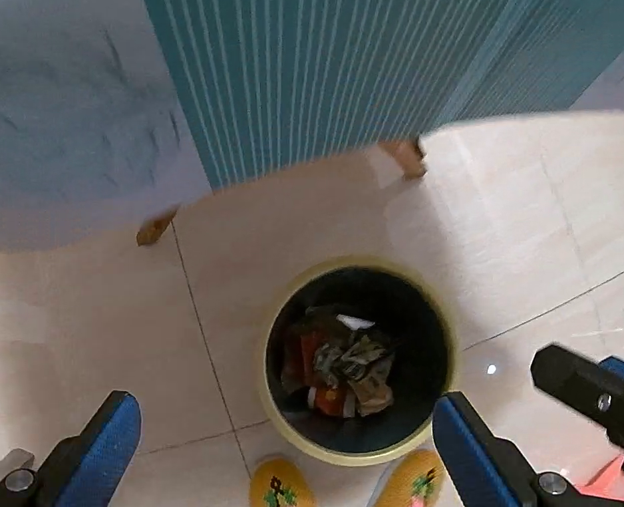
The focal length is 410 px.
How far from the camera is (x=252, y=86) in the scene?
118mm

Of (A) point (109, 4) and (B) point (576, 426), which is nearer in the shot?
(A) point (109, 4)

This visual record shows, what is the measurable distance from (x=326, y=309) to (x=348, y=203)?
22.3cm

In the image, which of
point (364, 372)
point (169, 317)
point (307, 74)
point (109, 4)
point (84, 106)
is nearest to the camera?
point (109, 4)

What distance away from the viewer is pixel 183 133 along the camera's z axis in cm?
12.9

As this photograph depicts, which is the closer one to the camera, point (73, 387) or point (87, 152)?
point (87, 152)

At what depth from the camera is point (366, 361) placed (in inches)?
22.28

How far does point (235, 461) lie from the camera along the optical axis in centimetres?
62.1

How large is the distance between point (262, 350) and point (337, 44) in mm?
368

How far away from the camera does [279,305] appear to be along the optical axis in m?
0.44

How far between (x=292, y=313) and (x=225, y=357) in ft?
0.70

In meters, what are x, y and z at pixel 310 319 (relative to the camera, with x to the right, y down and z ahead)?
(-0.002, 0.094, 0.579)

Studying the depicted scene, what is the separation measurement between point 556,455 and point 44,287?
1.07m

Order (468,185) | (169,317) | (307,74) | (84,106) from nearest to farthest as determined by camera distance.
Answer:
(84,106) < (307,74) < (169,317) < (468,185)

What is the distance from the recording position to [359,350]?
0.57 meters

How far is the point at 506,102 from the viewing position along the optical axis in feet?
0.62

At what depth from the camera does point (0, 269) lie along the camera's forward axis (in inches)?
25.68

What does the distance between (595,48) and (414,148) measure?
45.0 centimetres

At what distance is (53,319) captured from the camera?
644 mm

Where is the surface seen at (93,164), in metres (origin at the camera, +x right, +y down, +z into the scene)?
(-0.072, -0.031, 0.120)

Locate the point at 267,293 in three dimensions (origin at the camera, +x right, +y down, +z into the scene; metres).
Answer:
(-0.075, 0.067, 0.686)

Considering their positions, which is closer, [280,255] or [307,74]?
[307,74]

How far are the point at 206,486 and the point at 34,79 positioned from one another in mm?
699
